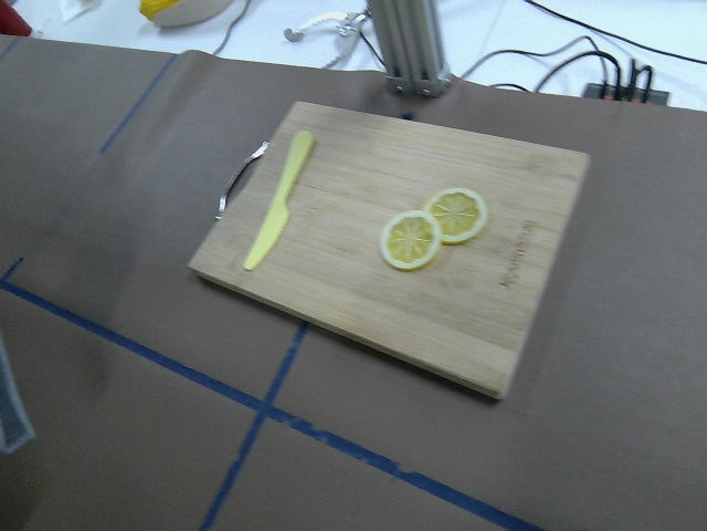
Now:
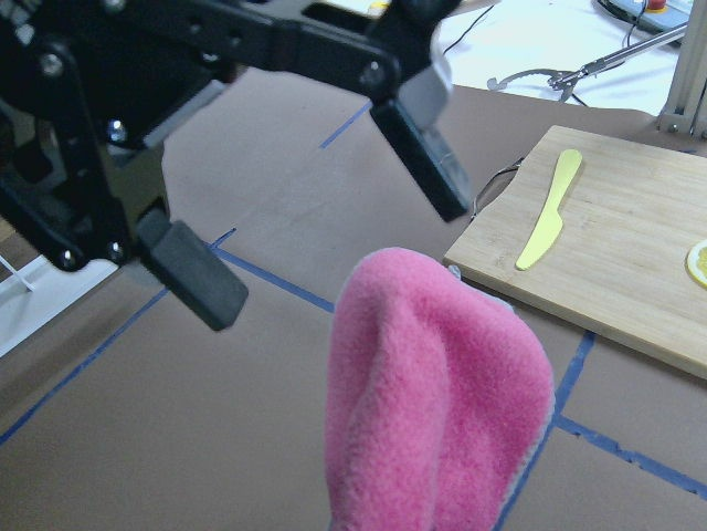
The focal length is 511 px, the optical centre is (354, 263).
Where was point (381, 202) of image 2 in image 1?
[148, 211]
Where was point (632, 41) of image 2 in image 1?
out of view
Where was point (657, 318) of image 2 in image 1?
[349, 302]
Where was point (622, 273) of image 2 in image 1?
[329, 261]
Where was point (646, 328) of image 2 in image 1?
[339, 313]
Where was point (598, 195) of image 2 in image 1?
[322, 178]
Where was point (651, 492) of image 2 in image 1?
[326, 462]
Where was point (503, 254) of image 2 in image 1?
[236, 256]
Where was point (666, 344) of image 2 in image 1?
[351, 327]
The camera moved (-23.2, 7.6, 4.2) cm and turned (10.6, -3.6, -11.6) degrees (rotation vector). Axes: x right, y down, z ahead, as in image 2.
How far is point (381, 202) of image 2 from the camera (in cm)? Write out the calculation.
In image 1: (148, 211)
Lens distortion: small
Corrected for the turn = (148, 211) rotated by (-10.6, 3.6, 11.6) degrees = (191, 269)
Shift in x = 191 - 381 = -190 px
Pixels from centre = 191 - 354 = -163 px
Depth = (focal length * move right - pixels from centre * move ahead) / shift = (511 * (-23.2) - (-163) * 4.2) / (-190) = (-11855.2 - (-684.6)) / (-190) = -11170.6 / (-190) = 58.8 cm
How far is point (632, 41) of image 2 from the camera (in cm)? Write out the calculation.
In image 1: out of view, so can't triangulate
Depth by eye ≈ 94.1 cm
